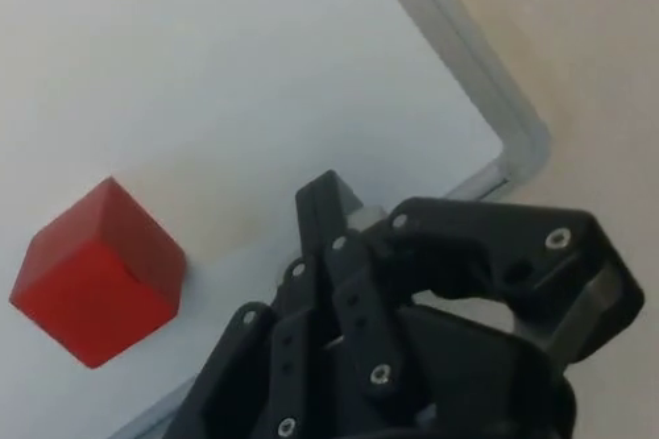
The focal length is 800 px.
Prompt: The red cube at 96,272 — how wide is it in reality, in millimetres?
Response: 68 millimetres.

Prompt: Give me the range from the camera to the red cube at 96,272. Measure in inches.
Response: 12.2 inches.

